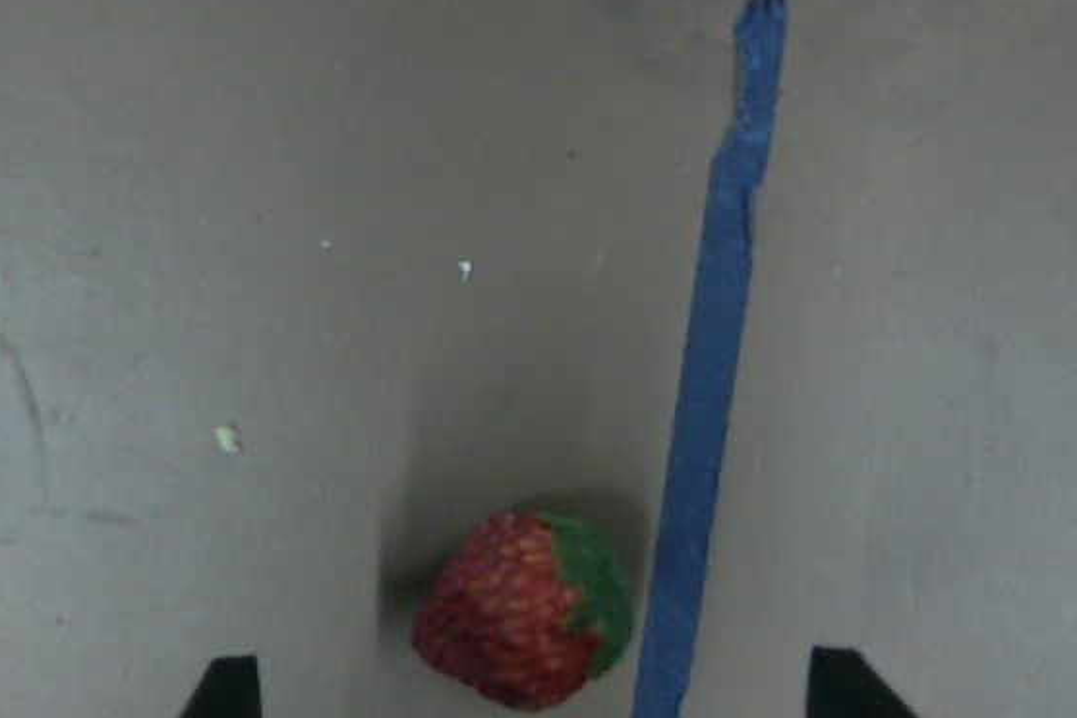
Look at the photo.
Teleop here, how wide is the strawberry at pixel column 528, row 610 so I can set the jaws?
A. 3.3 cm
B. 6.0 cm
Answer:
A
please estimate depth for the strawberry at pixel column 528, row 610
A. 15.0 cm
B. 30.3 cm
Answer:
A
